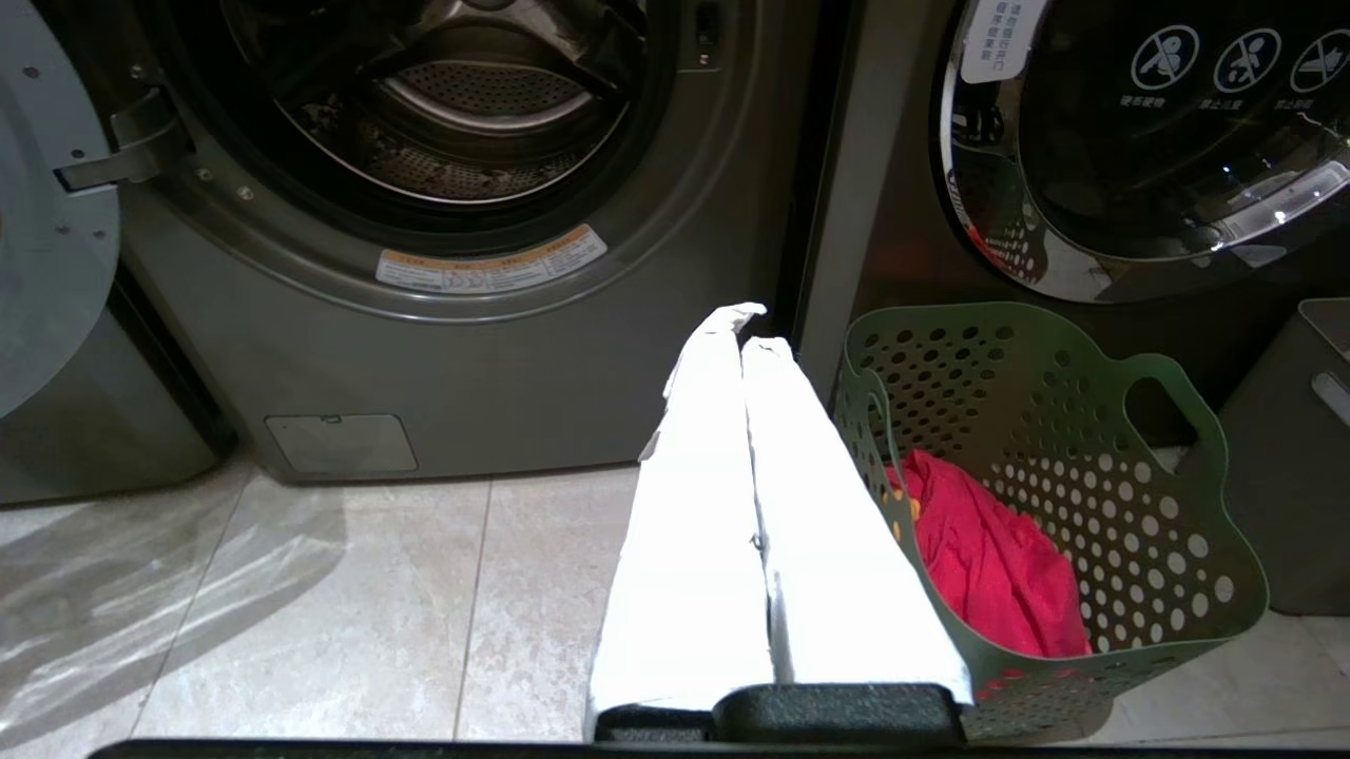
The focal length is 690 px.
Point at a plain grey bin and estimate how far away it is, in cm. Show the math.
Location: (1287, 412)
Endpoints: (1285, 327), (1285, 611)
Apparent span = 611 - 327 = 284 px
Real span ≈ 34.2 cm
Distance = focal length · real span / apparent span = 690 · 34.2 / 284 = 83.1 cm
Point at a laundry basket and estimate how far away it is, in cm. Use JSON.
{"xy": [982, 383], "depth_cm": 82.4}
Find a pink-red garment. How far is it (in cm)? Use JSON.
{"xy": [1000, 572], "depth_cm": 67.7}
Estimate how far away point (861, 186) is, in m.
0.69
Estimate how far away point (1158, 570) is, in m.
0.62
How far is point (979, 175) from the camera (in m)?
0.66
